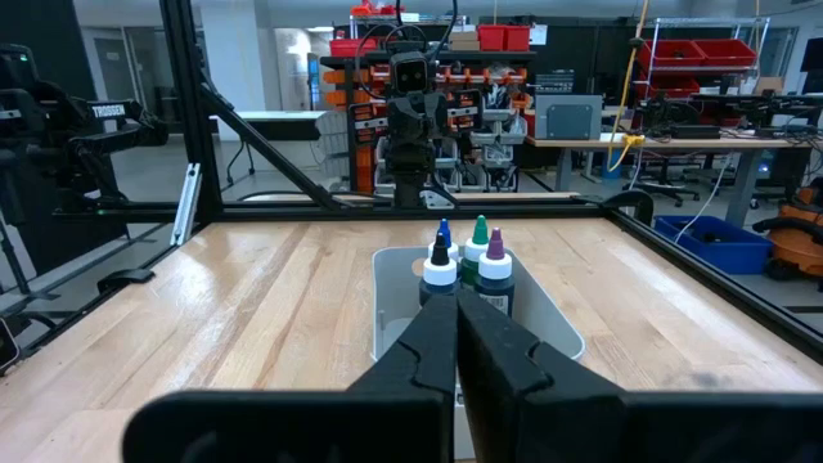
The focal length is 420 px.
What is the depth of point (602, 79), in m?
3.938
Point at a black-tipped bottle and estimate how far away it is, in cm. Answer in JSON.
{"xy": [439, 283], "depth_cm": 34.3}
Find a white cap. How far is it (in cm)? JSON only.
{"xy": [495, 269], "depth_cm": 34.8}
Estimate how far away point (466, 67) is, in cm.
221.8
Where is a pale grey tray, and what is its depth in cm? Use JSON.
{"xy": [535, 313], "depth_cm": 34.3}
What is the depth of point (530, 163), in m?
2.548
